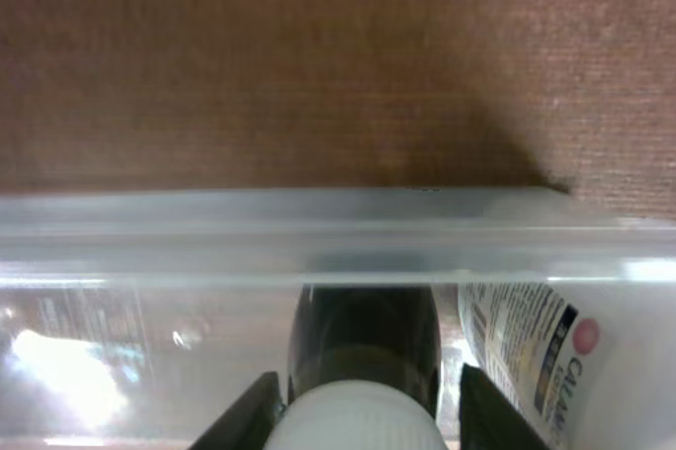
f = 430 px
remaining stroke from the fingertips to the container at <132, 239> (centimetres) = 8.0
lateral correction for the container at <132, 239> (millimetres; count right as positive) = -87
